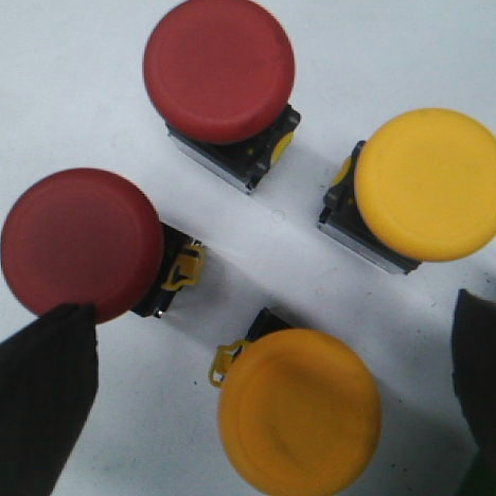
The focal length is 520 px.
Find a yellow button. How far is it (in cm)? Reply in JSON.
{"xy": [432, 178], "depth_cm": 12.7}
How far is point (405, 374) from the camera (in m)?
0.195
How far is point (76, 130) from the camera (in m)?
0.204
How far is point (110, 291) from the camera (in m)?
0.122
